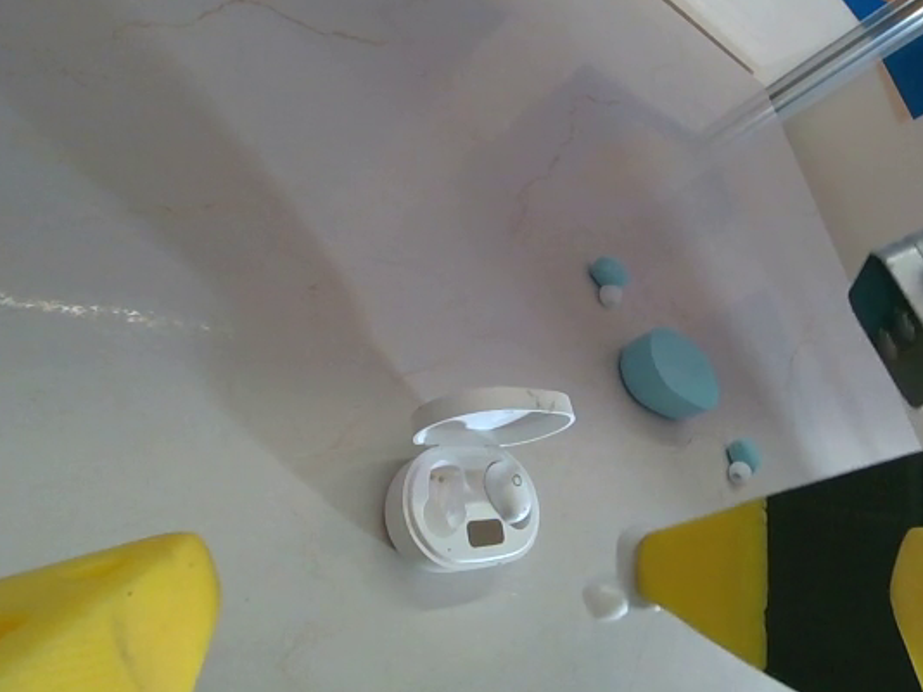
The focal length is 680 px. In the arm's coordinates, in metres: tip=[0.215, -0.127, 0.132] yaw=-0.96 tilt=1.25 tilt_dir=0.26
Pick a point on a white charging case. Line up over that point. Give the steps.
White charging case: pixel (465, 426)
Where the gripper would land: (188, 676)
Offset right in the picture ≈ 0.055 m
Offset up in the picture ≈ 0.077 m
Picture right, in the arm's axes = (cos(yaw), sin(yaw)) = (cos(-0.96), sin(-0.96)) = (0.574, -0.819)
Picture up, in the arm's axes = (-sin(yaw), cos(yaw)) = (0.819, 0.574)
Move = offset right × picture right + offset up × picture up = 0.055 × (0.574, -0.819) + 0.077 × (0.819, 0.574) = (0.095, -0.001) m
New position = tip + move = (0.215, -0.127) + (0.095, -0.001) = (0.310, -0.128) m
Length of the move = √(0.095² + (-0.001)²) = 0.095 m
Lined up to begin with (within 0.02 m)? 0.095 ≥ 0.02, so no
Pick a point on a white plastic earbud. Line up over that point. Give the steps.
White plastic earbud: pixel (503, 478)
Where the gripper would land: (188, 676)
Offset right in the picture ≈ 0.079 m
Offset up in the picture ≈ 0.068 m
Picture right, in the arm's axes = (cos(yaw), sin(yaw)) = (cos(-0.96), sin(-0.96)) = (0.574, -0.819)
Picture up, in the arm's axes = (-sin(yaw), cos(yaw)) = (0.819, 0.574)
Move = offset right × picture right + offset up × picture up = 0.079 × (0.574, -0.819) + 0.068 × (0.819, 0.574) = (0.101, -0.026) m
New position = tip + move = (0.215, -0.127) + (0.101, -0.026) = (0.316, -0.153) m
Length of the move = √(0.101² + (-0.026)²) = 0.104 m
Lined up to begin with (within 0.02 m)? 0.104 ≥ 0.02, so no
